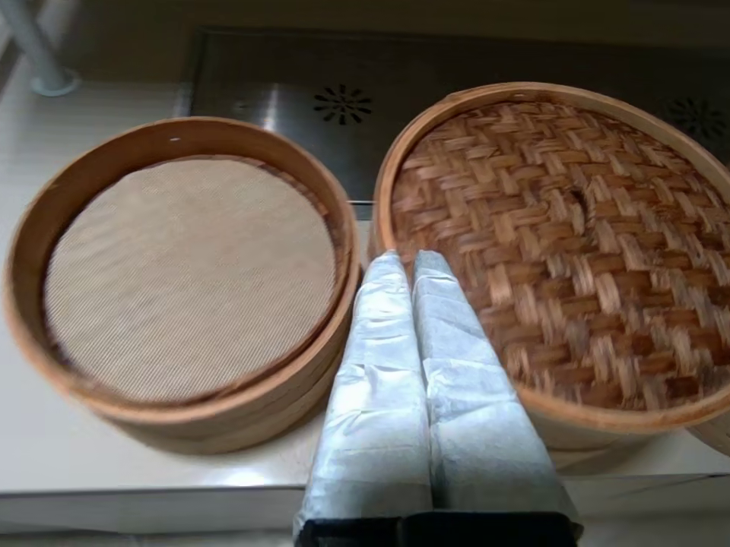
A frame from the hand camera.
[request] How far do you reckon the surface at 697,156 is from the surface at 480,99 in inches? No need to be exact.
[reply] 6 inches
[request] What's the depth of the surface at 433,161 in this frame in inches? No need to be exact.
[reply] 13 inches
[request] Can you tell how far the surface at 480,99 is from the camera in inches? No need to be exact.
[reply] 14 inches
[request] Does the surface at 419,199 lie beyond 7.3 inches of the camera? Write 1 for yes and 0 for no.
[reply] 1
[request] Let me know the depth of the surface at 697,156. Measure in inches. No need to be exact.
[reply] 14 inches
